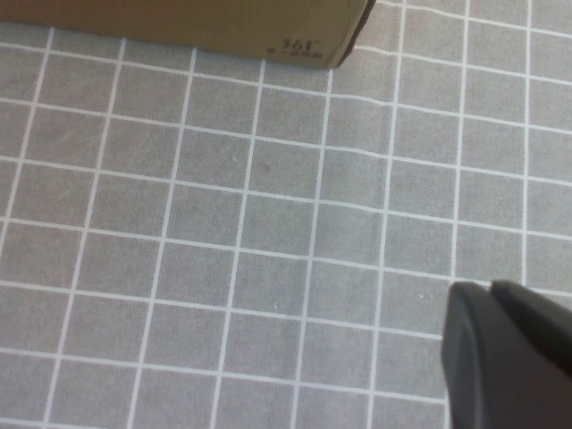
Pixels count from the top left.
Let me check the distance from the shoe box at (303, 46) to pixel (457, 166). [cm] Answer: 13.4
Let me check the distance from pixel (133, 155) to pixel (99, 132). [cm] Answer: 2.7
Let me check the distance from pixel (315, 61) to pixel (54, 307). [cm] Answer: 23.2
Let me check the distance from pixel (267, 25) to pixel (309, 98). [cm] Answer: 6.5
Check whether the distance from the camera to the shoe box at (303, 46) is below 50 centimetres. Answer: yes
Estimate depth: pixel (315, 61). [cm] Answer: 36.8
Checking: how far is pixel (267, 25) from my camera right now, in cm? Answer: 32.9
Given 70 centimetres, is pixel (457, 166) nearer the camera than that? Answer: yes
